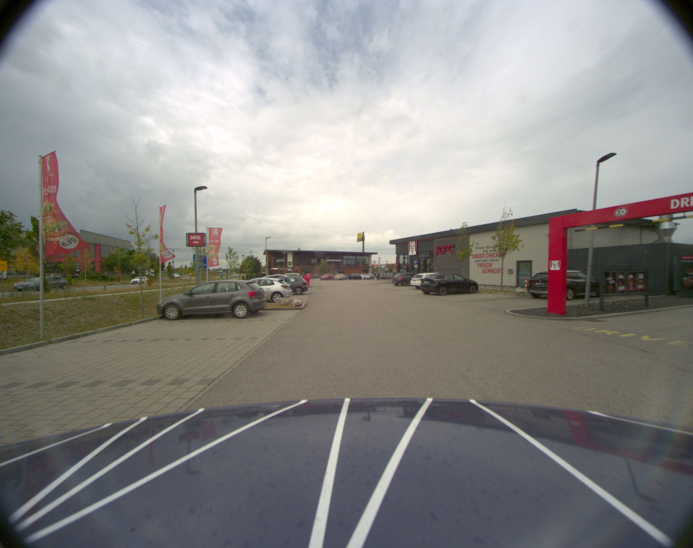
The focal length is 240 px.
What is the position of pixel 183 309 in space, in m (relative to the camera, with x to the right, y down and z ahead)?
(-5.93, 1.17, 8.76)

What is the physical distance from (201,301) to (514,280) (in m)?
23.4

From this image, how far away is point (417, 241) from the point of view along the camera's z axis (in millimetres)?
33670

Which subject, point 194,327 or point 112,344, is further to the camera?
point 194,327

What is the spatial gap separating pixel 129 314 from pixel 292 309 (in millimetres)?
12379

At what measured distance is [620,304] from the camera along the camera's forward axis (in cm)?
1070

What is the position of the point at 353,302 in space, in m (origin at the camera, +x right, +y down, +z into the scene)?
(0.31, 1.50, 14.22)

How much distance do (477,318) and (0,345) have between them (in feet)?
58.8

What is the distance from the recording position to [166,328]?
322 inches

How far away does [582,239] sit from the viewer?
59.6ft

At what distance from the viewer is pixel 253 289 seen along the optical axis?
33.2 feet

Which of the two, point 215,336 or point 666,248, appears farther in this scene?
point 666,248

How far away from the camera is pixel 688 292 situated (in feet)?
41.9

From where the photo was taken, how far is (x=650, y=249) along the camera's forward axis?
14.0 meters

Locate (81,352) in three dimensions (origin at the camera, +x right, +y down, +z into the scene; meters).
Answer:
(-6.16, 1.74, 5.61)

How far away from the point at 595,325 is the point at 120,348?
13152 mm

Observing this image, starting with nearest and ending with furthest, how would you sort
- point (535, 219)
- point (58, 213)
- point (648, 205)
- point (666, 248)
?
point (648, 205), point (58, 213), point (666, 248), point (535, 219)

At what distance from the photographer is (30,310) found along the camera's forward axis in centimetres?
1171

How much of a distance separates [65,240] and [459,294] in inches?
821

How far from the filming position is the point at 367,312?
10692mm

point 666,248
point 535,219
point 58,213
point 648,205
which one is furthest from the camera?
point 535,219

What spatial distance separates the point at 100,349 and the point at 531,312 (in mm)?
13455

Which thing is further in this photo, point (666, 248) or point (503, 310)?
point (666, 248)
